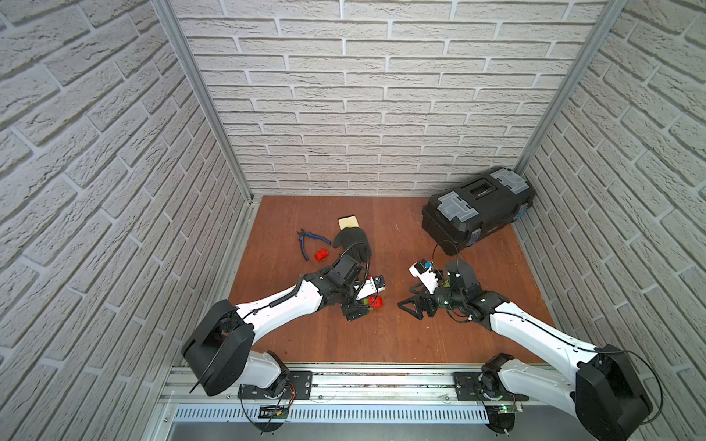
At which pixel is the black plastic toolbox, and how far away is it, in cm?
(457, 217), 92.5 cm
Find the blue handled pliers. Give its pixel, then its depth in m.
(302, 234), 1.075 m
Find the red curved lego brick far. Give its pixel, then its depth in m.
(322, 254), 1.014 m
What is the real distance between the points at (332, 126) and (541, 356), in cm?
91.5
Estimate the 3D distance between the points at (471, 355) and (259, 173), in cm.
107.4
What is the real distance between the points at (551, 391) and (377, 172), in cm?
90.9
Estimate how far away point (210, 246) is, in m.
0.97
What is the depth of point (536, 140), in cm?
100.3
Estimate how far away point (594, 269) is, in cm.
77.8
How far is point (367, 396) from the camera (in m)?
0.75
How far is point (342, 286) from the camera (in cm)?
70.9
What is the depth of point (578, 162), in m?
0.83
